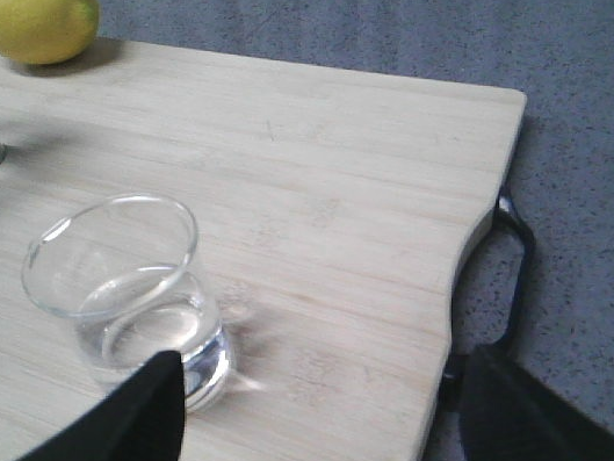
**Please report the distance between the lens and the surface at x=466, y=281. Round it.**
That's 24 cm.

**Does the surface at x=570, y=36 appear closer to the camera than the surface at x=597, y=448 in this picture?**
no

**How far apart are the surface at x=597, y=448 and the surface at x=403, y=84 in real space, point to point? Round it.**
28 cm

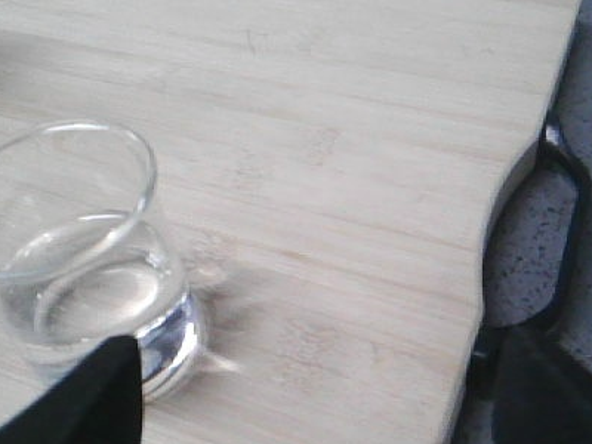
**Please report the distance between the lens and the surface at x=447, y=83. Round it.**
That's 27 cm.

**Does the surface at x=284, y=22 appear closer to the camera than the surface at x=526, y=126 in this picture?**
no

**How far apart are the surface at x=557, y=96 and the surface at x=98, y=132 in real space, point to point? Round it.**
19 cm

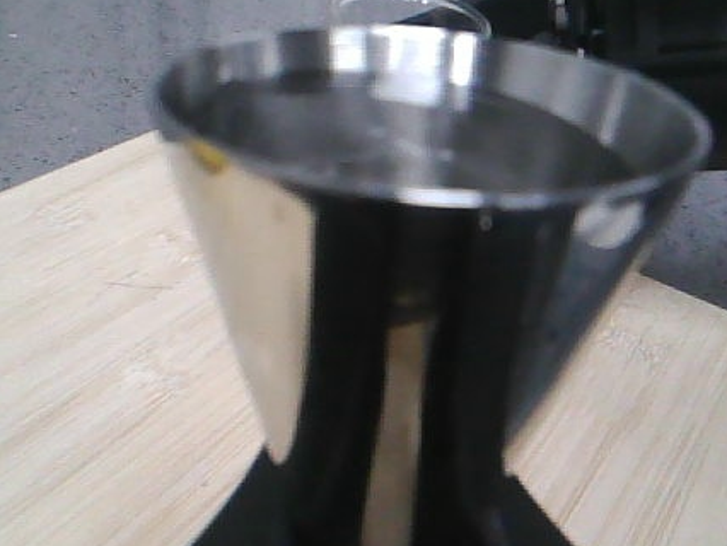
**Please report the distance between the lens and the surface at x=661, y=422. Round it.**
That's 25 cm.

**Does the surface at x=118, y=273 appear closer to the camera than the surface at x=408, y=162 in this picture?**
no

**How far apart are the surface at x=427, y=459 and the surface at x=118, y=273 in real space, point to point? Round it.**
22 cm

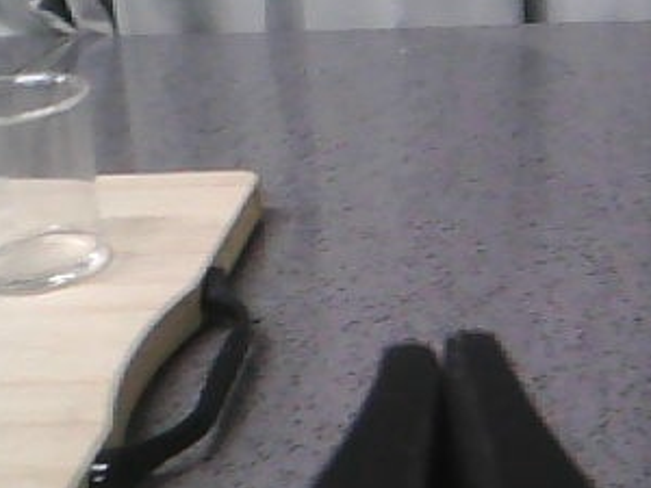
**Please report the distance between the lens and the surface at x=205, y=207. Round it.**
That's 41 cm.

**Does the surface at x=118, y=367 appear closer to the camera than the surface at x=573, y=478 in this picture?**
no

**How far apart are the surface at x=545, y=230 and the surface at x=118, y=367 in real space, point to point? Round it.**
17 cm

